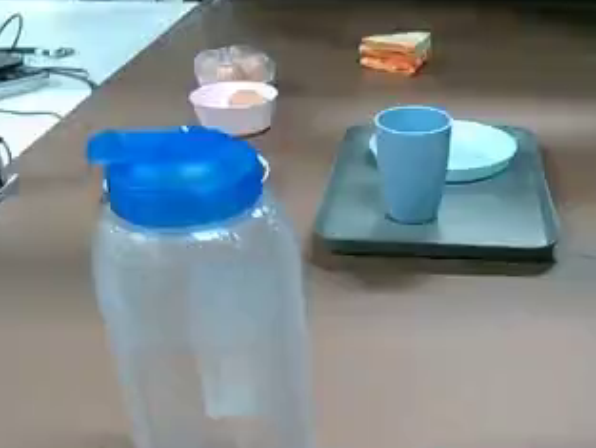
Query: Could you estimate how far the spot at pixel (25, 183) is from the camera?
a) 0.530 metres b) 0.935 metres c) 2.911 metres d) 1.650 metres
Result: b
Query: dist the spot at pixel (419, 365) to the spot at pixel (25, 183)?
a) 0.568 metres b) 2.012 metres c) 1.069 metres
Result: a
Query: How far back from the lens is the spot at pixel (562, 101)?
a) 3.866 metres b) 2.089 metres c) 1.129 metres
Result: c
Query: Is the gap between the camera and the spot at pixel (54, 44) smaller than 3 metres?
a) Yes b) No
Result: a
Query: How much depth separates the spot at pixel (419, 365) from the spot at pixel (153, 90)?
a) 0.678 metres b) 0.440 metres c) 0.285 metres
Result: a
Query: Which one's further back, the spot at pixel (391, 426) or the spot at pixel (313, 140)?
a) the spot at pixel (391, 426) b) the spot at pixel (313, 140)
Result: b
